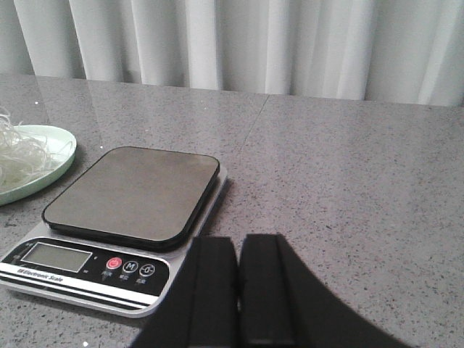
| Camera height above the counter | 238 millimetres |
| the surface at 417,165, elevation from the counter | 0 millimetres |
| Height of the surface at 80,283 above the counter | 22 millimetres |
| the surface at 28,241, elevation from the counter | 25 millimetres |
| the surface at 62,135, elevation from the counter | 17 millimetres |
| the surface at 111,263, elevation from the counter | 23 millimetres |
